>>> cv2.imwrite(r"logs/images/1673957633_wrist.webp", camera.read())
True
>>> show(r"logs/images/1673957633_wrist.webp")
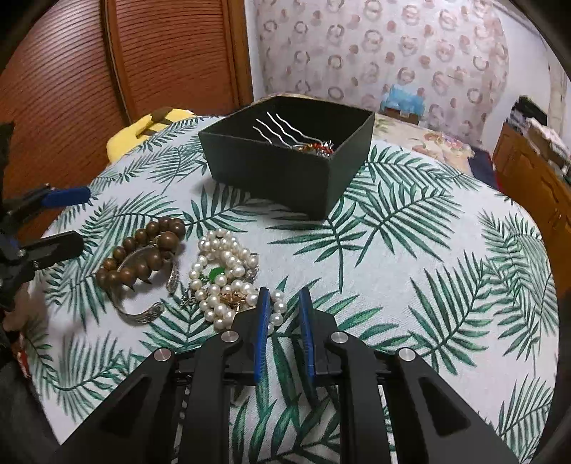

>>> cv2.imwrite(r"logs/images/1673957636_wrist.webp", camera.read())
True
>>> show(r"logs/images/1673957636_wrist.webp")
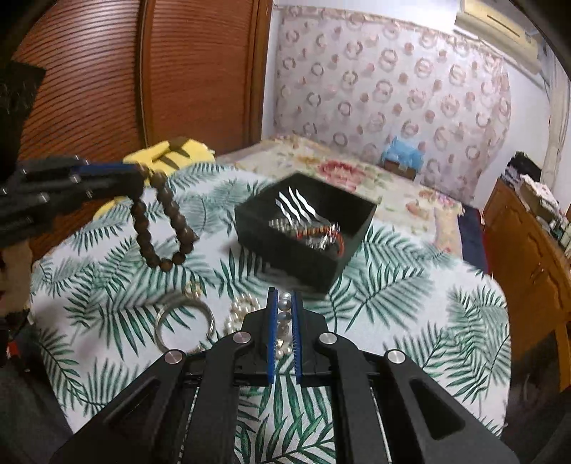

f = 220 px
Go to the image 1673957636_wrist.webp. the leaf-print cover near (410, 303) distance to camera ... 22 centimetres
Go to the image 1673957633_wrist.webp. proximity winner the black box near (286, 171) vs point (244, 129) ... the black box near (286, 171)
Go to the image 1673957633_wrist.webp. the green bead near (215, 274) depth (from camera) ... 14 centimetres
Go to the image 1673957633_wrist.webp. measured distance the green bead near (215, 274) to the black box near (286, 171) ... 9 centimetres
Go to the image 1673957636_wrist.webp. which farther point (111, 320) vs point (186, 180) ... point (186, 180)
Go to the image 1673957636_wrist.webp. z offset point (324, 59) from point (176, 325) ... 132 centimetres
